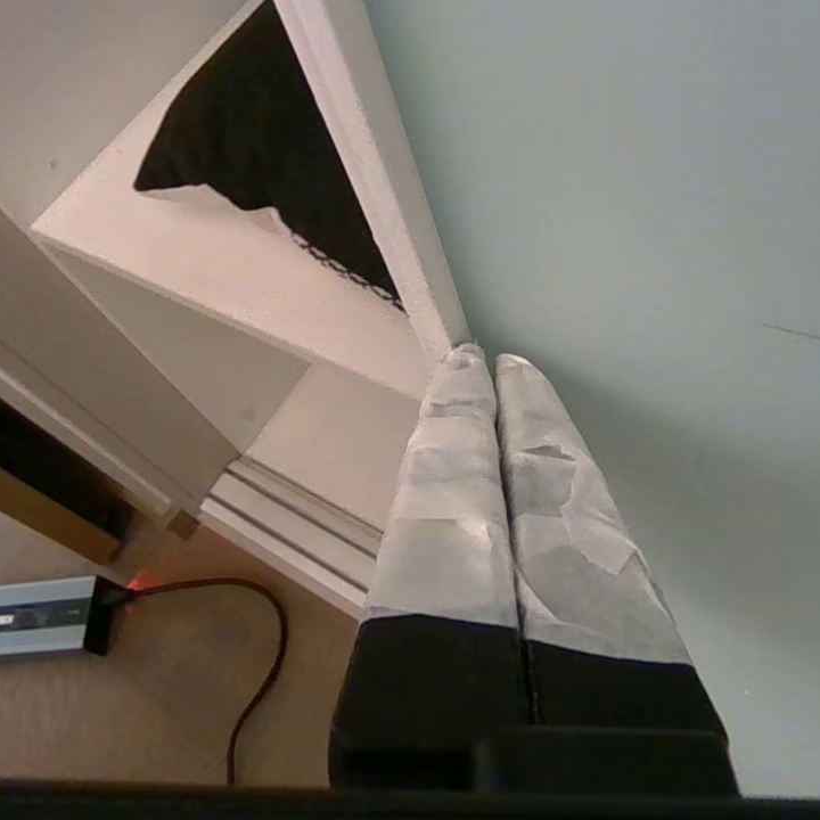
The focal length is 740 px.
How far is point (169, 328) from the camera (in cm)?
82.5
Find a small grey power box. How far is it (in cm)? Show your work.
Location: (39, 618)
Opposite edges: (35, 582), (41, 656)
Size in the image = √((41 - 35)² + (656 - 582)²) = 74 px
Physical size ≈ 10.5 cm
Distance = focal length · physical size / size in the image = 740 · 10.5 / 74 = 105.0 cm
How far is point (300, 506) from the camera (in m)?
0.992
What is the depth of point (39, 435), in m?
1.006
